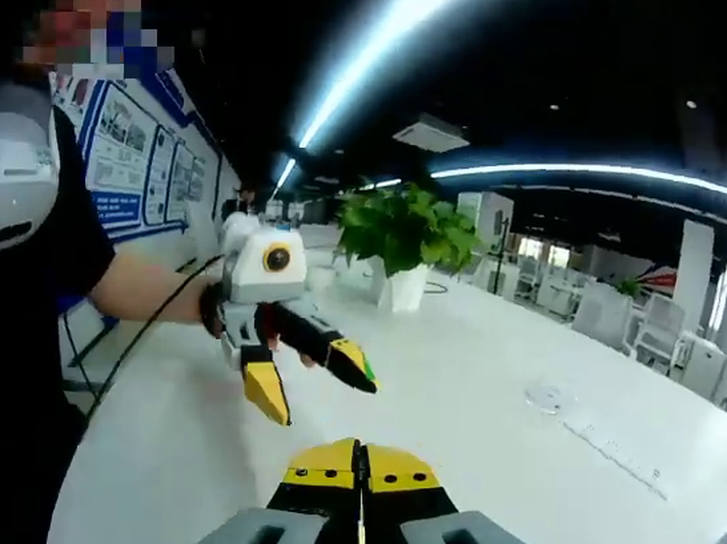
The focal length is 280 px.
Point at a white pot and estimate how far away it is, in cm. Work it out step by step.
Location: (400, 293)
Endpoints: (371, 283), (424, 290)
Size in the image = √((424 - 371)² + (290 - 283)²) = 53 px
True size ≈ 13.9 cm
Depth = focal length · true size / size in the image = 280 · 13.9 / 53 = 73.4 cm
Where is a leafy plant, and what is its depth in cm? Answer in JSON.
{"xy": [409, 229], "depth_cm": 58.9}
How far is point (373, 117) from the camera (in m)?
3.569
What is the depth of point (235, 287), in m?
0.230
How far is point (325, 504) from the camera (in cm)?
6.4
